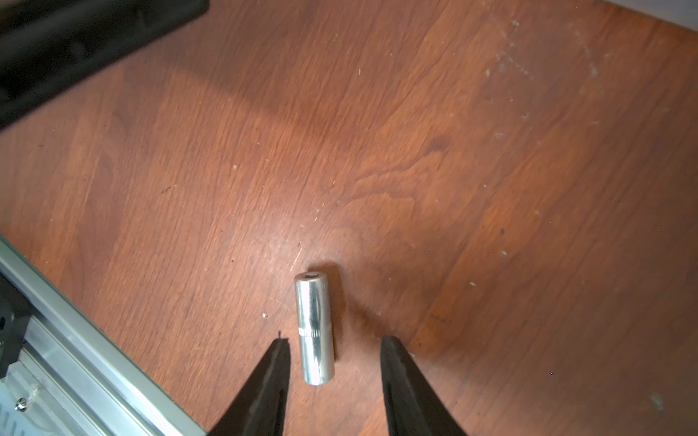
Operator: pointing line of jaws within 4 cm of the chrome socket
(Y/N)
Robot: Y
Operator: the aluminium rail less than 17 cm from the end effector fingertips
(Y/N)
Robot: N
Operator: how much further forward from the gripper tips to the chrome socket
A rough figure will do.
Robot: The chrome socket is 2 cm ahead.
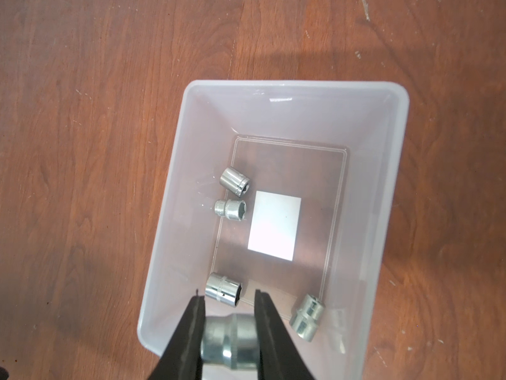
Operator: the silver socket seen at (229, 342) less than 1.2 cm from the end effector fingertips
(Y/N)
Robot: N
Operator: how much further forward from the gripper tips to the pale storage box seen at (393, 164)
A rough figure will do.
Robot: The pale storage box seen at (393, 164) is 2 cm ahead.
